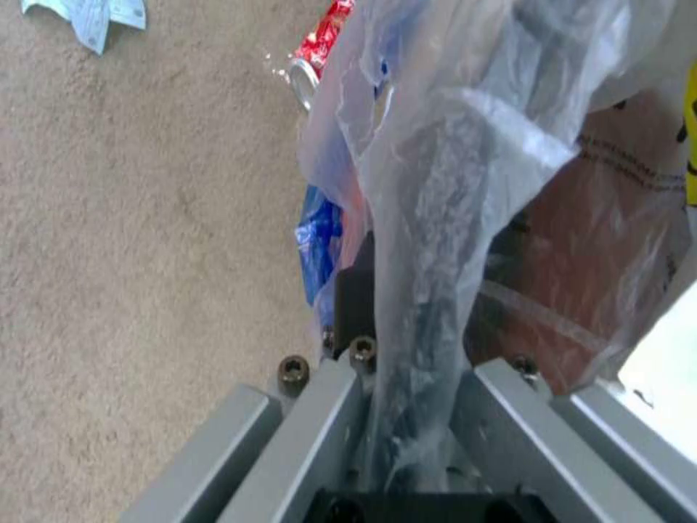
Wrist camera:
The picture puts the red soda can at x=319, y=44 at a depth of 376 millimetres.
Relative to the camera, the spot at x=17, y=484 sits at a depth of 355 millimetres.
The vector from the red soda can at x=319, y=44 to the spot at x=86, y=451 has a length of 401 millimetres.
